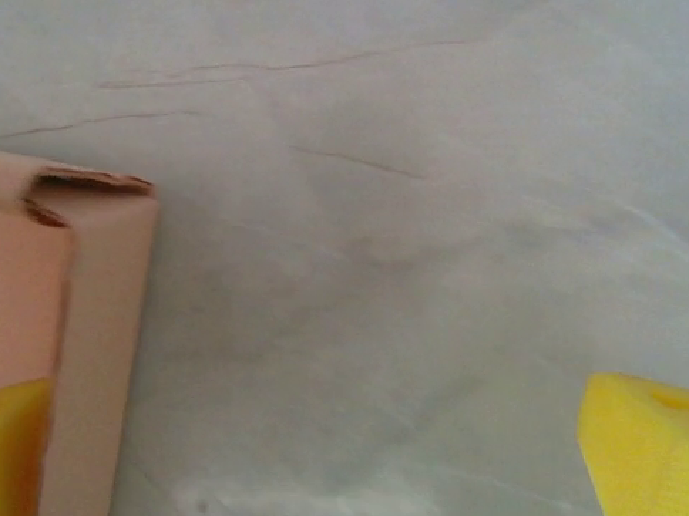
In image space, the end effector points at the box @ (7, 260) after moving up.
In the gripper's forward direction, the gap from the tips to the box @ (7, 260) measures 1.0 inches.
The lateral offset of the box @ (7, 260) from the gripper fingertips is 2.5 inches left.
